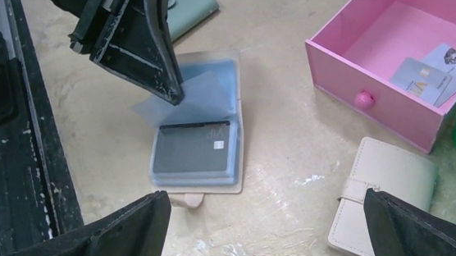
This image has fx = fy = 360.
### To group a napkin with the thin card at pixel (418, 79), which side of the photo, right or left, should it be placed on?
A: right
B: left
A

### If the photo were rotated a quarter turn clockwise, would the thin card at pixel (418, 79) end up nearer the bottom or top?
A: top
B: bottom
B

